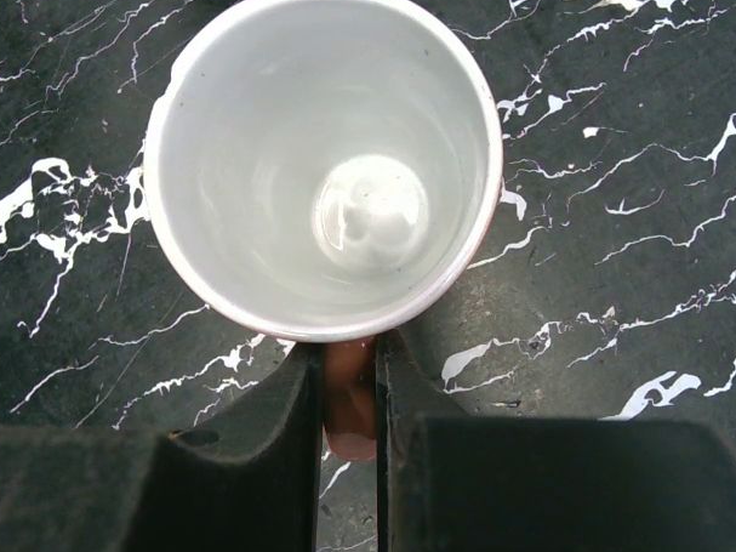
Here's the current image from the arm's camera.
Operator: Roughly how far is the point at 133,157 from the point at 325,20 in the actual scene?
Robot: 7.0 inches.
Operator: 5.2 inches — is the point at 700,181 closer than that to the camera? (yes/no)
Robot: No.
Operator: Work out which of the point at 133,157 and the point at 311,166 is closer to the camera.
Robot: The point at 311,166.
